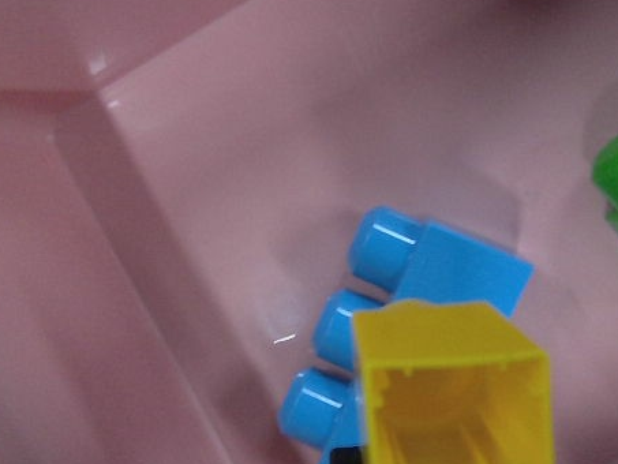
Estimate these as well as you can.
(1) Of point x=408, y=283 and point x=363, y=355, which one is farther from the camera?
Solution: Point x=408, y=283
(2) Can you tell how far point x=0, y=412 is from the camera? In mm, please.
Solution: 166 mm
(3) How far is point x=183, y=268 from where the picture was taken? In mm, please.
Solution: 251 mm
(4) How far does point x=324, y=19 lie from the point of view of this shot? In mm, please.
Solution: 236 mm
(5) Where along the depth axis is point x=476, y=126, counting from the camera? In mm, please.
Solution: 232 mm
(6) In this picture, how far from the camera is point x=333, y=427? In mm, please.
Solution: 219 mm
